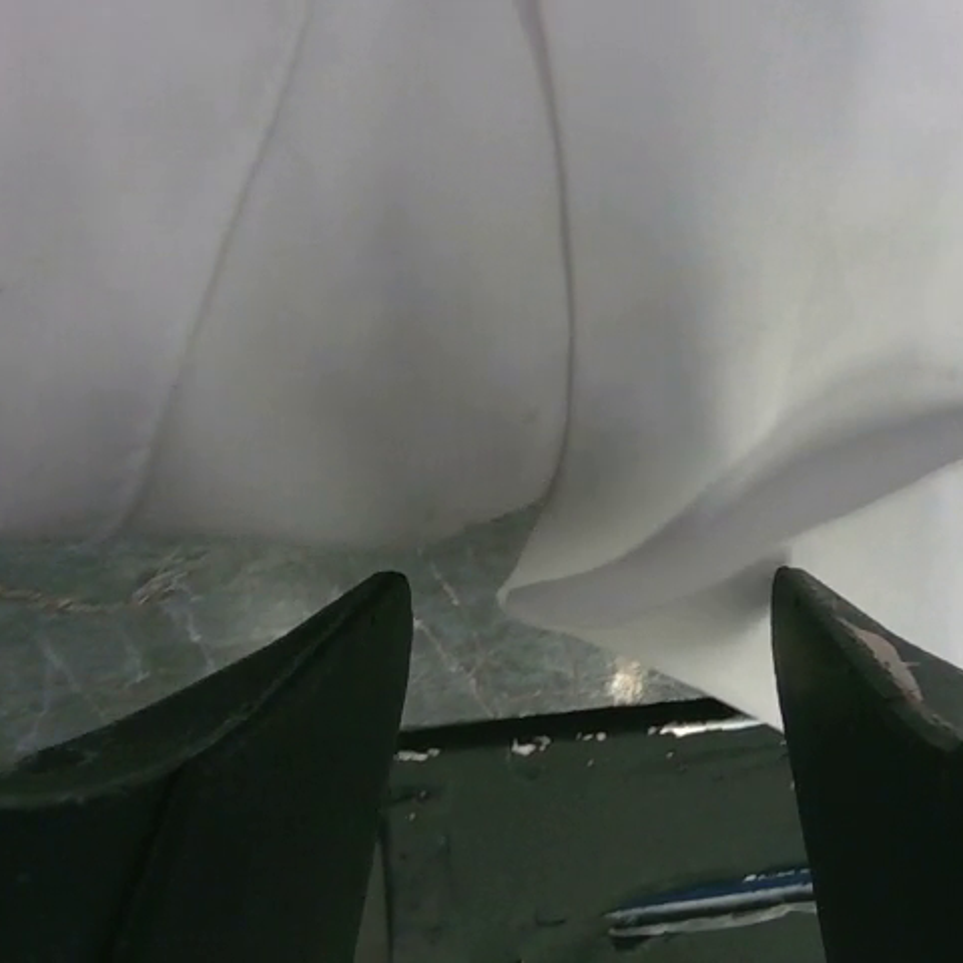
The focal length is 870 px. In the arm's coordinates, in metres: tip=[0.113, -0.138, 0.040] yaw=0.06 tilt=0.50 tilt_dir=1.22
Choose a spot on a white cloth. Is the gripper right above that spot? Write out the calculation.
White cloth: at (893, 291)
Where the gripper would land: (553, 510)
Gap right in the image ≈ 0.066 m
Gap up in the image ≈ 0.044 m
Image right, in the arm's axes = (cos(yaw), sin(yaw)) = (cos(0.06), sin(0.06)) = (0.998, 0.060)
Image up, in the arm's axes = (-sin(yaw), cos(yaw)) = (-0.060, 0.998)
Move = gap right × image right + gap up × image up = 0.066 × (0.998, 0.060) + 0.044 × (-0.060, 0.998) = (0.063, 0.048) m
New position = tip + move = (0.113, -0.138) + (0.063, 0.048) = (0.176, -0.090) m
Distance to move = √(0.063² + 0.048²) = 0.079 m
Lined up (within 0.02 m)? 0.079 ≥ 0.02, so no
